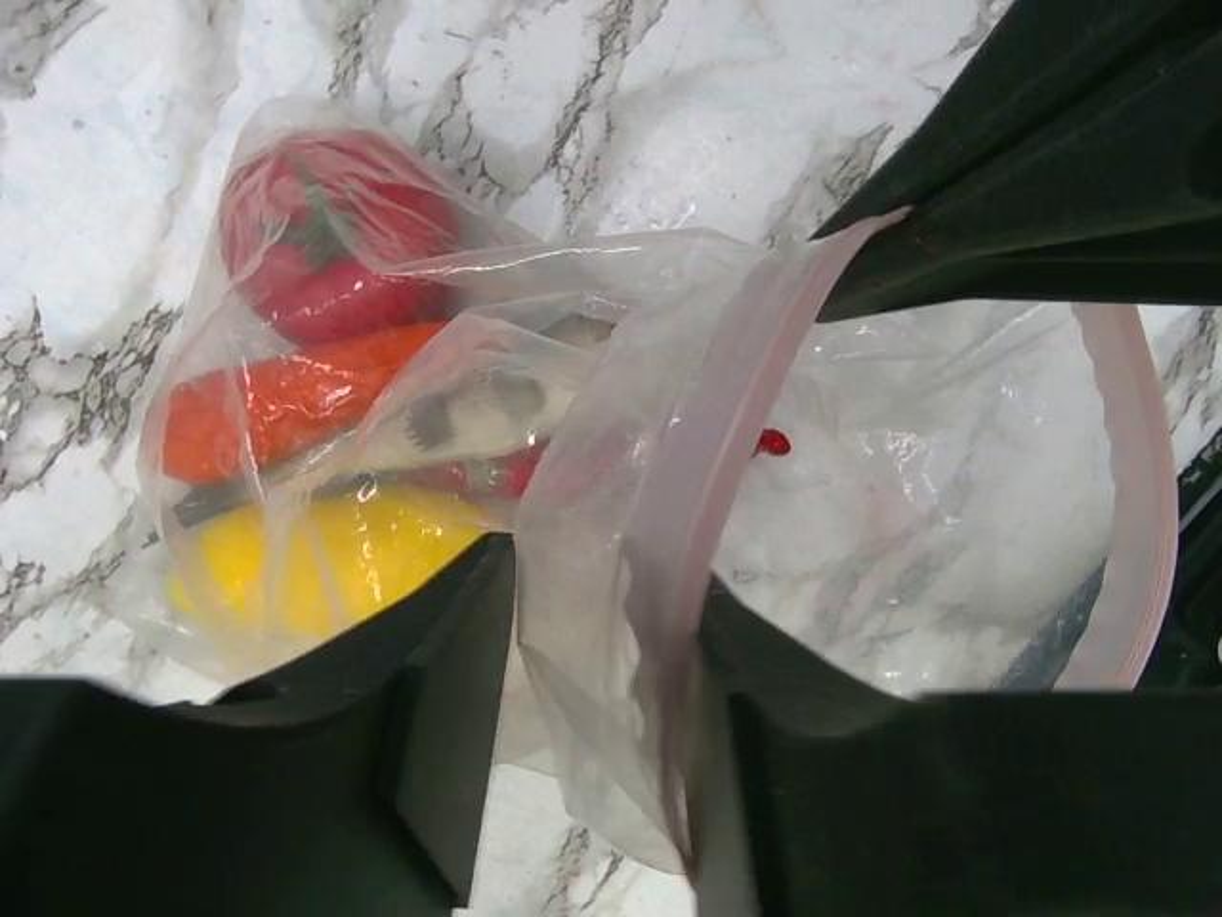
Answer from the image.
To bring the red tomato at [333, 209] to the bag at [951, 539], should the robot move it toward the left or the right side of the image?
right
To place the food at [277, 405] at the bag at [951, 539], which direction across the image would it travel, left or right?
right
Which way across the photo must the bag at [951, 539] be dragged so that it reaches the yellow lemon at [308, 577]? Answer right or left.
left
With fingers that open to 50 mm, is the red tomato at [333, 209] narrow enough for the gripper to close around it?
no
On the screen, to get to the yellow lemon at [308, 577], which vertical direction does the food at [277, 405] need to take?
down
On the screen, to get to the bag at [951, 539], which vertical direction does the red tomato at [333, 209] need to take?
down
